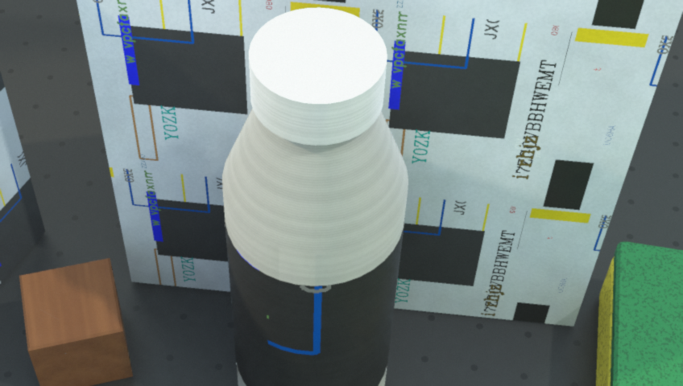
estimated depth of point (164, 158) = 32.2 centimeters
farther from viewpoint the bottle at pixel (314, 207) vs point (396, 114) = Point (396, 114)
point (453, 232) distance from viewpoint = 33.5 centimeters
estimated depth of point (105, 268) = 34.3 centimeters
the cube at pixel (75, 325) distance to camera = 33.0 centimeters
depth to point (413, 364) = 35.6 centimeters
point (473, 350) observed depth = 36.0 centimeters
